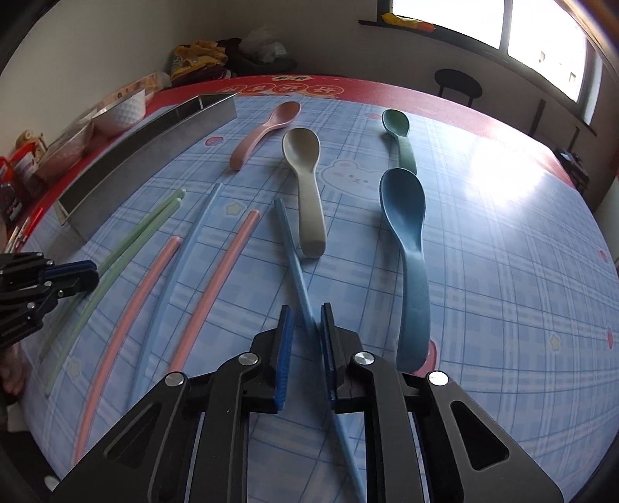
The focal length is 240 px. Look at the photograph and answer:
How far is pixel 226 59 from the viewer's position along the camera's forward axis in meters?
0.73

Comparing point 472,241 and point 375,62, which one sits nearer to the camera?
point 472,241

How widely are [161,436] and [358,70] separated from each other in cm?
135.5

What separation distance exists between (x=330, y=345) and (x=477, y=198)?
0.685 feet

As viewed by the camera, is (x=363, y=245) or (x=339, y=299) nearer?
(x=339, y=299)

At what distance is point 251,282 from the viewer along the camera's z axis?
0.471 feet

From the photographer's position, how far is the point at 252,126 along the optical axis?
0.28 m

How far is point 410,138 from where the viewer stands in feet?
0.82

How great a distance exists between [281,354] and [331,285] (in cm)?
6.5

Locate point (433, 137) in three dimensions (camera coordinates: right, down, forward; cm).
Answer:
(17.2, -16.0, 25.8)

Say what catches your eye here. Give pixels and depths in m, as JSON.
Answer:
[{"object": "table", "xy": [503, 271], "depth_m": 0.139}, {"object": "blue chopstick", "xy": [298, 271], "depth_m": 0.146}]

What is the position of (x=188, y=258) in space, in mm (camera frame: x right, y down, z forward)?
(-83, 1, 156)

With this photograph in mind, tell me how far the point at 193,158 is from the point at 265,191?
0.12 meters

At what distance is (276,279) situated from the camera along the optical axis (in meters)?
0.14

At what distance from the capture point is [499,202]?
18.5 cm

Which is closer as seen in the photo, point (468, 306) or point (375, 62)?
point (468, 306)

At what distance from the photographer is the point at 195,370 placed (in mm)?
111

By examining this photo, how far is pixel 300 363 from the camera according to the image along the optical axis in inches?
4.51
